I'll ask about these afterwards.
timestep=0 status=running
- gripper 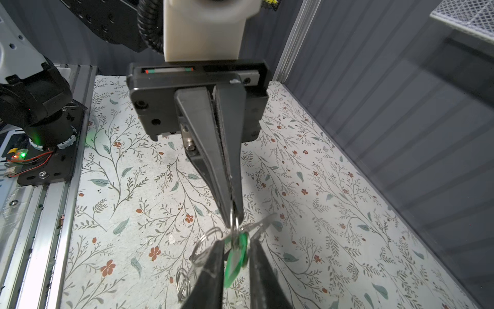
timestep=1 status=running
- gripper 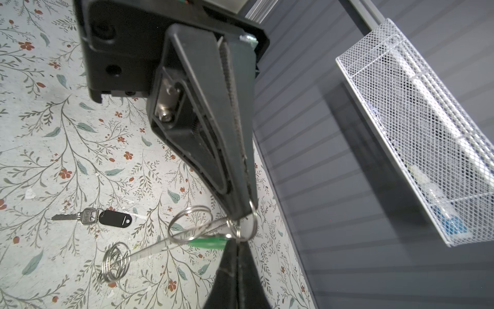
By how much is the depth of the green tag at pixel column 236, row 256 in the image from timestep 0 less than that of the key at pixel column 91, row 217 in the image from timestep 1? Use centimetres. 18.4 centimetres
